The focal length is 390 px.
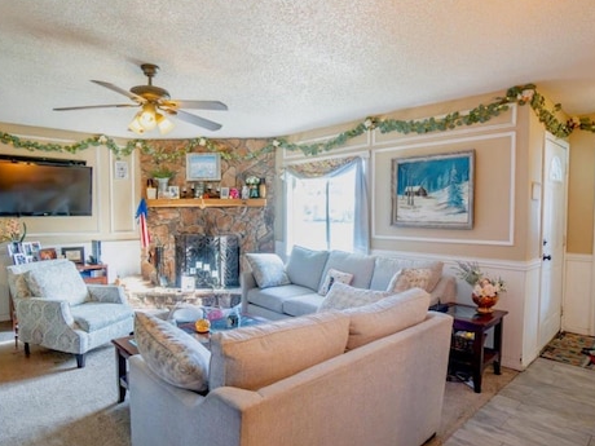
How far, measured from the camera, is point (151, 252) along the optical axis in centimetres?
581

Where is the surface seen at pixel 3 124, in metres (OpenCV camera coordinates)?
(-3.64, -1.21, 4.76)

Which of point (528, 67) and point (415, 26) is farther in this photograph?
point (528, 67)

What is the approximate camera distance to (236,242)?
5.74 metres

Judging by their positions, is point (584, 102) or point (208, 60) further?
point (584, 102)

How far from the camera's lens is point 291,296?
4075mm

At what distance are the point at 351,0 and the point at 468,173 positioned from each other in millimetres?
2247

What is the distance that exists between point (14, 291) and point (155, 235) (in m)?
2.36

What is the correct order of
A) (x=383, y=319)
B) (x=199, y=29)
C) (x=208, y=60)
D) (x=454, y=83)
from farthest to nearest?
(x=454, y=83) → (x=208, y=60) → (x=199, y=29) → (x=383, y=319)

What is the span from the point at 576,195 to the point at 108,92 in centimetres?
506

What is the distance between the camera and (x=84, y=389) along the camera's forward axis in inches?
116

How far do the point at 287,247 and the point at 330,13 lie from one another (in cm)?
376

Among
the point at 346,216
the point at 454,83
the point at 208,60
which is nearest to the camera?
the point at 208,60

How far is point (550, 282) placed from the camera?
4.07 metres

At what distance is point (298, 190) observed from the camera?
555 cm

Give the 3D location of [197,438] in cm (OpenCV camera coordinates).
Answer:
(-38, 82, 142)

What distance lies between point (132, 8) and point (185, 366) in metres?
1.90

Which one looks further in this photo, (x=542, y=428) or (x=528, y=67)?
(x=528, y=67)

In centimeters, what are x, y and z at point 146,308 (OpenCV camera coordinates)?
(-206, 117, 521)

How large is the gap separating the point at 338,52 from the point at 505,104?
68.0 inches

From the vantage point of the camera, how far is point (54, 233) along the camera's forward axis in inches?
202

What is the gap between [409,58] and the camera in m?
2.81

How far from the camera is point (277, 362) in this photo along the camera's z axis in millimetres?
1499
